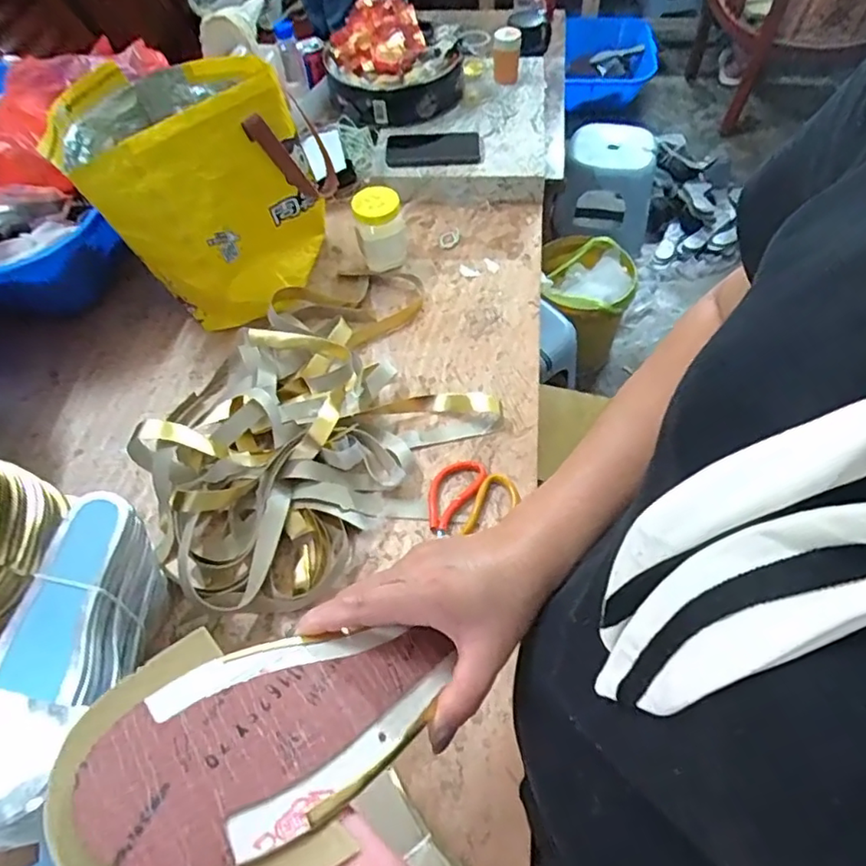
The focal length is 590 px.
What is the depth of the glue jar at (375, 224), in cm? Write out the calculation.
Edge pixels: (370, 186), (389, 271)
True size ≈ 13.6 cm
Size in the image = √((389 - 370)² + (271 - 186)²) = 87 px
Depth = focal length · true size / size in the image = 590 · 13.6 / 87 = 92.2 cm
